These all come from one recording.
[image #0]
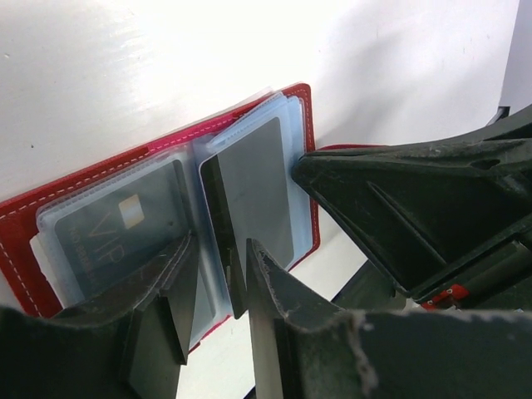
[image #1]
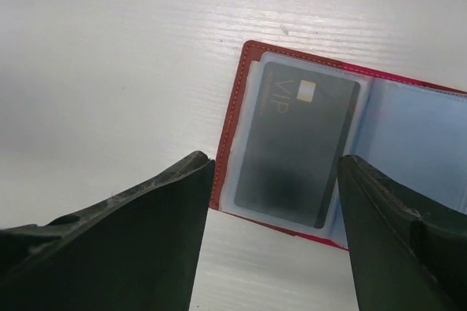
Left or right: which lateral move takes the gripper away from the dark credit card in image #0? right
